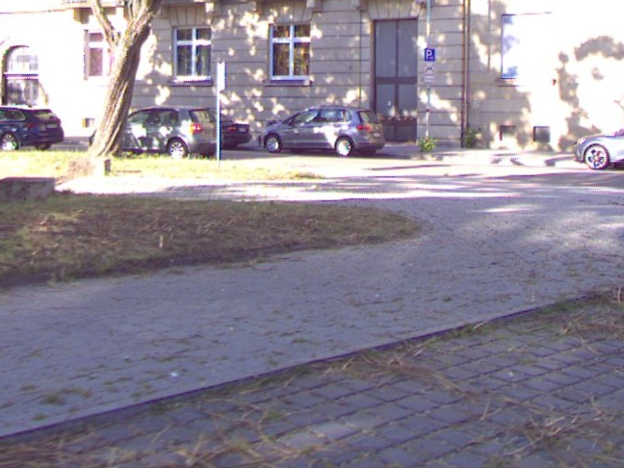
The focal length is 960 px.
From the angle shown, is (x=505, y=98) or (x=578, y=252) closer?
(x=578, y=252)

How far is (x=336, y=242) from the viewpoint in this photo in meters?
9.41

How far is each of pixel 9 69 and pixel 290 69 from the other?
14228 mm

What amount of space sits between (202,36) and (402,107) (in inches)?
363

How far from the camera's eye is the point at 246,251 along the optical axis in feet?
28.4

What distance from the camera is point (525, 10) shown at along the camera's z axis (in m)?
32.0

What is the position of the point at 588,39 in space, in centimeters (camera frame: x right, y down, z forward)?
(882, -599, 3075)

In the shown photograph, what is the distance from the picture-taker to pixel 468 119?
33.3m

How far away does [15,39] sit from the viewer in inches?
1655

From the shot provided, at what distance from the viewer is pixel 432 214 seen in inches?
456

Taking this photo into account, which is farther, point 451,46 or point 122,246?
point 451,46

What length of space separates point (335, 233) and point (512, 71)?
2443 cm

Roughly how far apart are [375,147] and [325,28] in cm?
659

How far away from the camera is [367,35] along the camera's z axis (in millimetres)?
34987

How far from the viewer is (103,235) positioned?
322 inches

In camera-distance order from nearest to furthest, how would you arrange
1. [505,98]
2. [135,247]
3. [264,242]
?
[135,247], [264,242], [505,98]

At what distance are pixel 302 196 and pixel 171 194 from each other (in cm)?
187

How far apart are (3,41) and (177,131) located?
19.8 metres

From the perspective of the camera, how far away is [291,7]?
119 ft

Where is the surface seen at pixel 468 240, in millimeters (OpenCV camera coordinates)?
(1521, 43, 9613)

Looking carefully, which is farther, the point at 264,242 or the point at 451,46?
the point at 451,46

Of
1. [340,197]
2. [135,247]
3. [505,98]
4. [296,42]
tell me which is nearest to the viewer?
[135,247]

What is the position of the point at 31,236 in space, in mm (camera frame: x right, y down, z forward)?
(-2312, 24, 7787)
